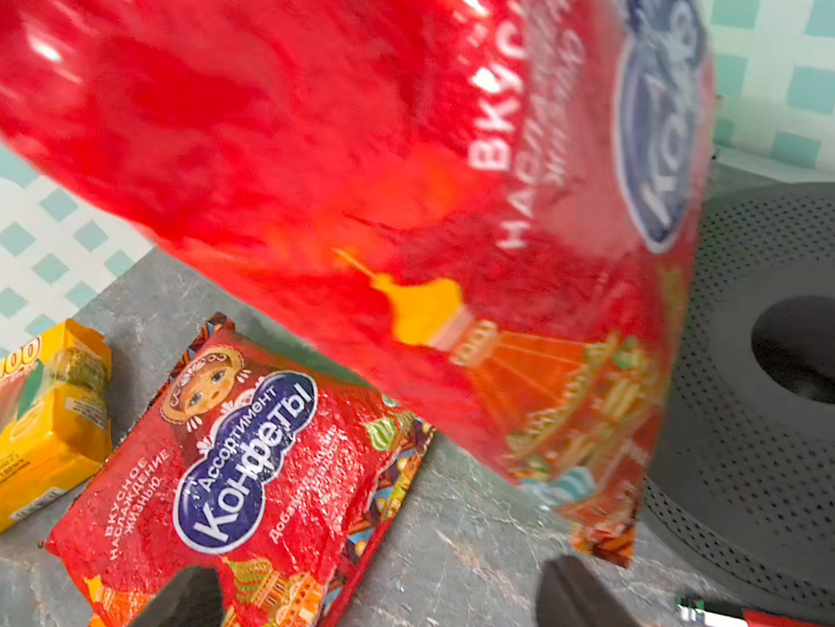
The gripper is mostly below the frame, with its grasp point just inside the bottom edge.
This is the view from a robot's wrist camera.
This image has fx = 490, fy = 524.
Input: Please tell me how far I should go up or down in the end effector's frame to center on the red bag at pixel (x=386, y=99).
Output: up by 82 millimeters
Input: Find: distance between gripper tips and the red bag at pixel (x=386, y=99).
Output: roughly 85 millimeters
